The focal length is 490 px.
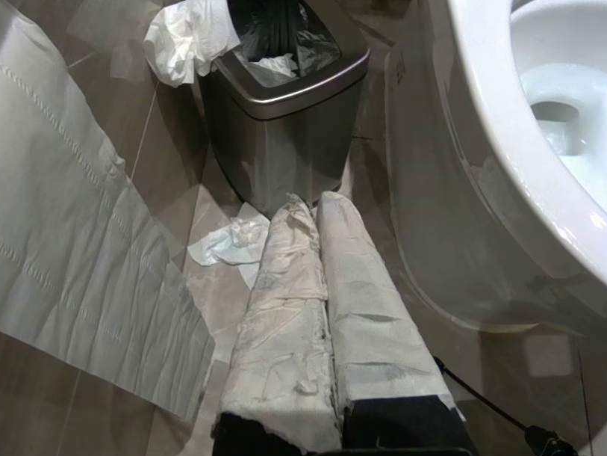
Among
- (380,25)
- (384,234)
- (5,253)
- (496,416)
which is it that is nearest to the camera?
(5,253)

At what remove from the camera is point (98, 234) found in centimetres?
21.7

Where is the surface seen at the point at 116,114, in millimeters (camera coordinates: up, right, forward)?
(105, -174, 439)

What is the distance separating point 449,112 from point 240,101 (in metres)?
0.225

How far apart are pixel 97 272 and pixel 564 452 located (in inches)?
19.52

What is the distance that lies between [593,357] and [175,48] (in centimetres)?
69.8

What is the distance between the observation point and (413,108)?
2.438 ft

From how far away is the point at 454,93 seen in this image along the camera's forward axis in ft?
1.364

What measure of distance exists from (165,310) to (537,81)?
20.91 inches

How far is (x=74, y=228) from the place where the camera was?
0.195 metres

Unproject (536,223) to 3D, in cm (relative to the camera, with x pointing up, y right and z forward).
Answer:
(0.3, 16.0, 34.6)

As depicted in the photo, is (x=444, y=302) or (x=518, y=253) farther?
(x=444, y=302)

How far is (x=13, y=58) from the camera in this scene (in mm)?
150

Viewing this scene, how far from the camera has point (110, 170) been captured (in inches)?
8.74

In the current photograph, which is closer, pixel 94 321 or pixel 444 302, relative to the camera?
pixel 94 321

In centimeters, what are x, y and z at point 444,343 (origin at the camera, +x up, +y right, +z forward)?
(-16.8, 20.3, 71.4)

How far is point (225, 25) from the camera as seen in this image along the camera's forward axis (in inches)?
20.46

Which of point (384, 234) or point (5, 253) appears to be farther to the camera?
point (384, 234)

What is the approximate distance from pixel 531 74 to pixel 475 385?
1.360 ft

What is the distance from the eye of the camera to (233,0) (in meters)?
0.613

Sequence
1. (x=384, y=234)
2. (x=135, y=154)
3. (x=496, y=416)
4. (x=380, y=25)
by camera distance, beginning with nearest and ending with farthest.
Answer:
(x=135, y=154)
(x=496, y=416)
(x=384, y=234)
(x=380, y=25)

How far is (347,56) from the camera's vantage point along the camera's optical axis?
1.819ft

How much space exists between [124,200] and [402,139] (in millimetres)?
621
